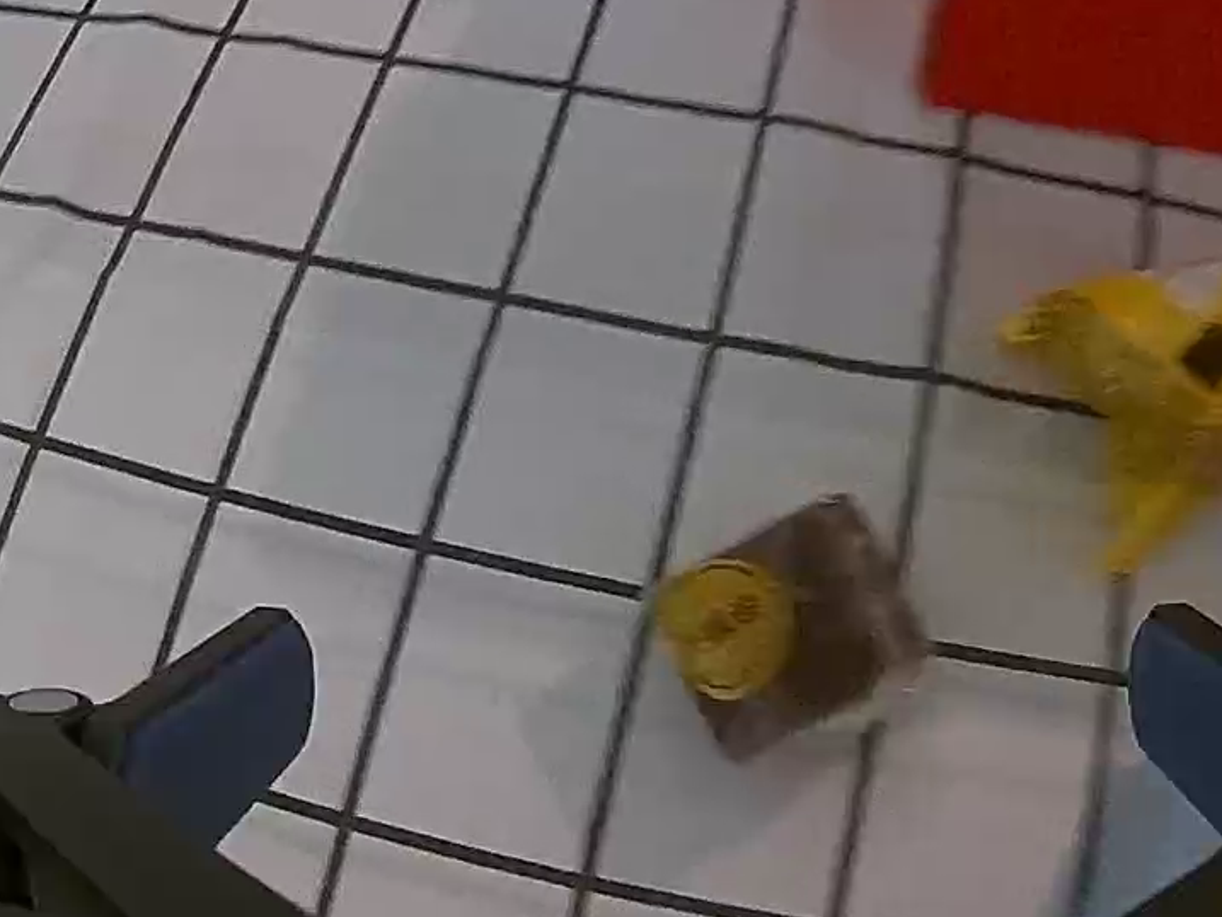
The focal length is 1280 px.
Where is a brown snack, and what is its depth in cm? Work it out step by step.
Pixel: (788, 628)
Edges: (687, 683), (894, 579)
Size in pixels = sqrt((894 - 687)^2 + (683 - 579)^2) = 232 px
Physical size: about 3.3 cm
Depth = focal length * physical size / size in pixels = 1280 * 3.3 / 232 = 18.2 cm
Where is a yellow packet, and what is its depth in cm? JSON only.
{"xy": [1195, 367], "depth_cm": 18.1}
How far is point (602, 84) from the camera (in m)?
0.249
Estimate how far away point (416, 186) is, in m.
0.237
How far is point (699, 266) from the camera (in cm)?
23.1
